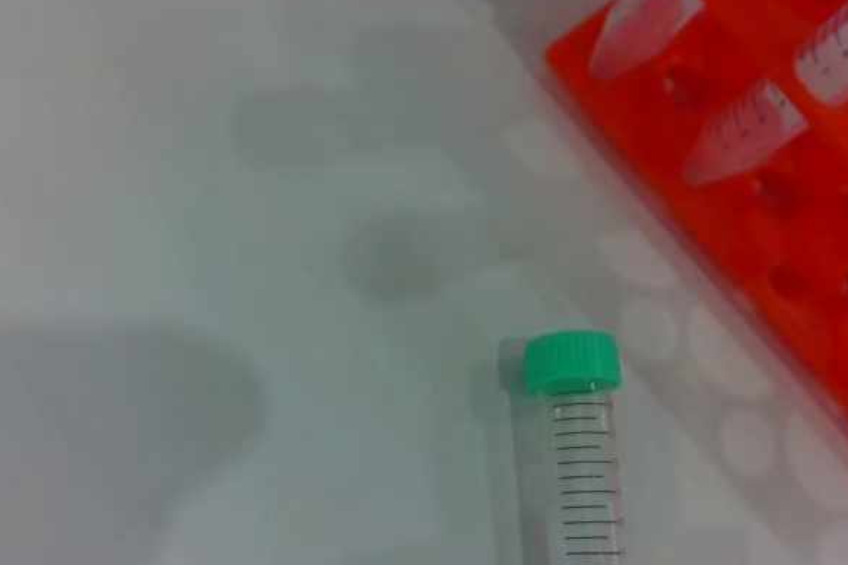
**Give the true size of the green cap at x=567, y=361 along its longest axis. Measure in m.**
0.020 metres

